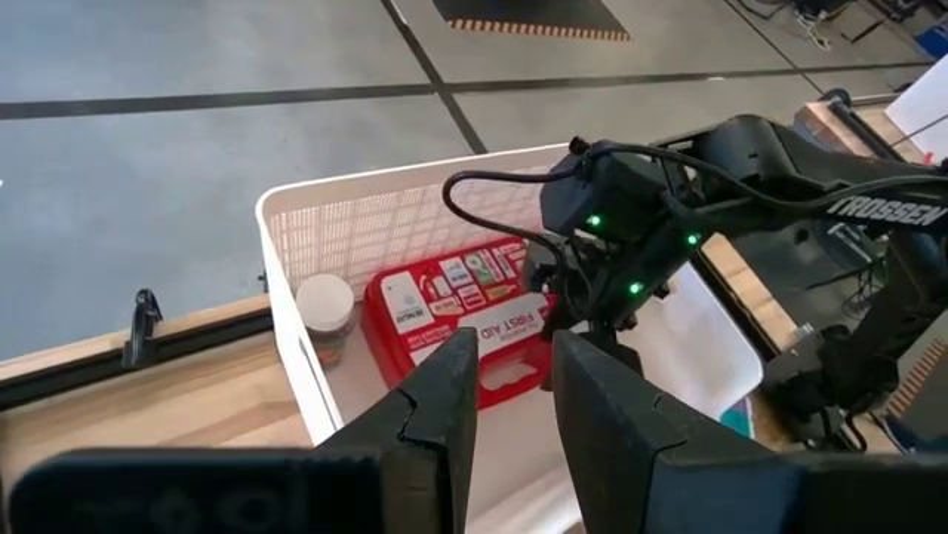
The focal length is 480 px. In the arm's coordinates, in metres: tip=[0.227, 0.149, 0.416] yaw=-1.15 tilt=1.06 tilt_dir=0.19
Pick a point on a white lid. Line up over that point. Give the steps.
White lid: pixel (323, 294)
Going straight down, the gripper lands: below the image
Gap right in the image ≈ -0.046 m
Gap up in the image ≈ 0.199 m
Image right, in the arm's axes = (cos(yaw), sin(yaw)) = (cos(-1.15), sin(-1.15)) = (0.408, -0.913)
Image up, in the arm's axes = (-sin(yaw), cos(yaw)) = (0.913, 0.408)
Move = gap right · image right + gap up · image up = -0.046 · (0.408, -0.913) + 0.199 · (0.913, 0.408) = (0.163, 0.123) m
Goal = tip + move = (0.227, 0.149) + (0.163, 0.123) = (0.390, 0.272) m
Length of the move = √(0.163² + 0.123²) = 0.204 m
Lined up to begin with (within 0.02 m)? 0.204 ≥ 0.02, so no
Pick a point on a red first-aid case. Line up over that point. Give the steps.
Red first-aid case: pixel (459, 289)
Going straight down, the gripper lands: below the image
Gap right in the image ≈ 0.092 m
Gap up in the image ≈ 0.256 m
Image right, in the arm's axes = (cos(yaw), sin(yaw)) = (cos(-1.15), sin(-1.15)) = (0.408, -0.913)
Image up, in the arm's axes = (-sin(yaw), cos(yaw)) = (0.913, 0.408)
Move = gap right · image right + gap up · image up = 0.092 · (0.408, -0.913) + 0.256 · (0.913, 0.408) = (0.271, 0.020) m
Goal = tip + move = (0.227, 0.149) + (0.271, 0.020) = (0.498, 0.169) m
Length of the move = √(0.271² + 0.020²) = 0.272 m
Lined up to begin with (within 0.02 m)? 0.272 ≥ 0.02, so no
